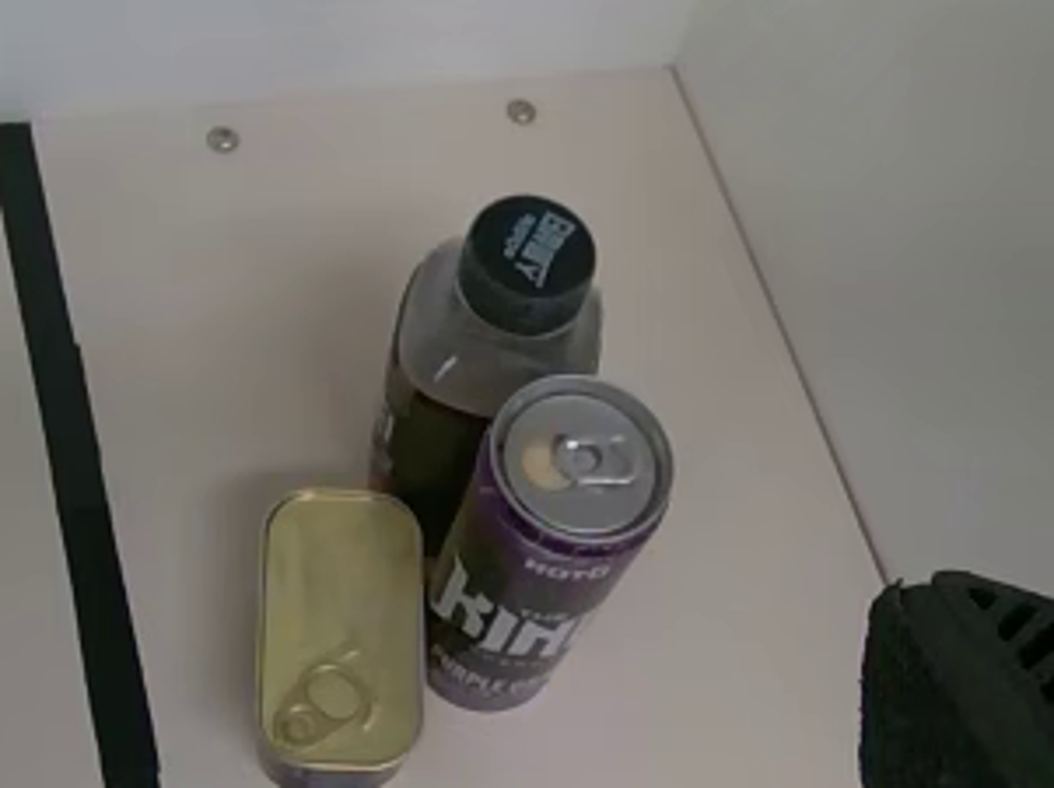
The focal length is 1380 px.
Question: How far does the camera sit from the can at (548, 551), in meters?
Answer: 0.39

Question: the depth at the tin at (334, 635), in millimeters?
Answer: 471

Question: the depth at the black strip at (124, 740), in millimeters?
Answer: 488

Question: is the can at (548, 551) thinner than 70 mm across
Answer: yes

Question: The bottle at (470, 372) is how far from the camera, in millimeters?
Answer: 430

